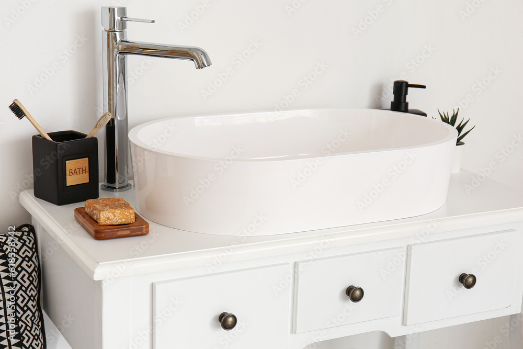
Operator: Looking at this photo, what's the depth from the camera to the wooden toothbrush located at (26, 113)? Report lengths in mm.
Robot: 1368 mm
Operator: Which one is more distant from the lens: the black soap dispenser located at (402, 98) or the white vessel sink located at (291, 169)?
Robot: the black soap dispenser
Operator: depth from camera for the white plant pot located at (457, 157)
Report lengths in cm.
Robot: 164.9 cm
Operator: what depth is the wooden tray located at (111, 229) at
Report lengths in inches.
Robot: 49.0 in
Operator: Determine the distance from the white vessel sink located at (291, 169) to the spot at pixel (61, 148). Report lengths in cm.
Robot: 39.0 cm
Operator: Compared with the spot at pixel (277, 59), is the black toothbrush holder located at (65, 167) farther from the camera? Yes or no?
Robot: no
